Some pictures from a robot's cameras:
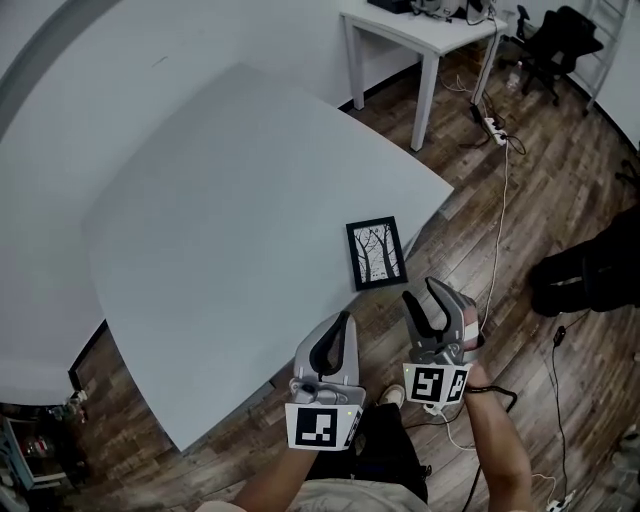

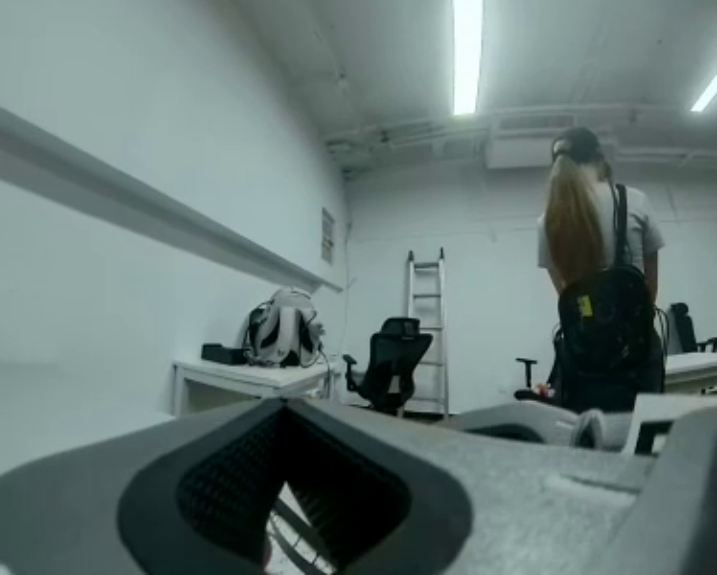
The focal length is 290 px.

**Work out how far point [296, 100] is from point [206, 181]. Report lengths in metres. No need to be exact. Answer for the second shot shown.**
1.6 m

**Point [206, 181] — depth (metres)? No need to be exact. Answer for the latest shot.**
1.2 m

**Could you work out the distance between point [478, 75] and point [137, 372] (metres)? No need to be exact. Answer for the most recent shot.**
2.9 m

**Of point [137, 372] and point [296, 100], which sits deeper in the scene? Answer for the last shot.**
point [296, 100]

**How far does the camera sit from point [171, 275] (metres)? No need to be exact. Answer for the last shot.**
1.1 m

